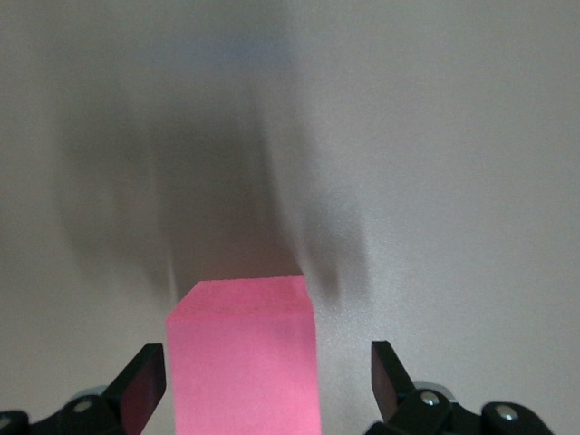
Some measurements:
Prompt: Which one is farther, camera-wise: pixel x=125, y=193 or the red block near x=245, y=358?
Response: Pixel x=125, y=193

Prompt: So which is further, pixel x=404, y=377 or pixel x=456, y=244?
Response: Pixel x=456, y=244

Prompt: Camera-to-pixel x=267, y=326 range?
Response: Approx. 13.8 cm

Prompt: What's the length of the vector from the red block near x=245, y=358 to pixel x=510, y=175?
Response: Approx. 17.2 cm

Prompt: the camera and pixel x=214, y=242 more than 10 cm apart? Answer yes or no.
Response: Yes

Prompt: Pixel x=527, y=287 is how far from the camera?
Response: Approx. 20.1 cm

Prompt: How far does the camera sit from pixel x=510, y=175?
Response: Approx. 19.5 cm

